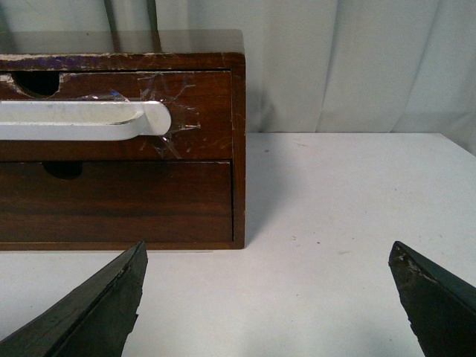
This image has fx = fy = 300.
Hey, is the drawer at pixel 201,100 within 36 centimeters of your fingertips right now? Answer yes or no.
Yes.
